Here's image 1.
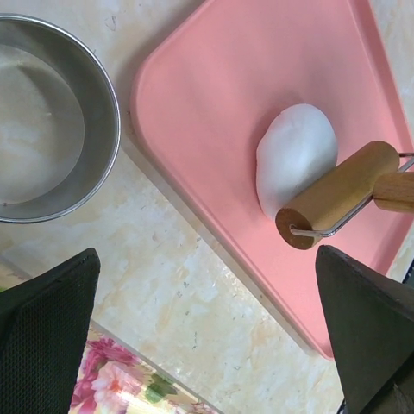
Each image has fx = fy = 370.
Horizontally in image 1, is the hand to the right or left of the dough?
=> left
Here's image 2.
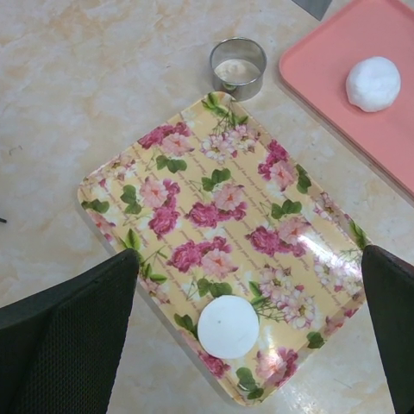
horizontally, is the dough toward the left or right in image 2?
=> right
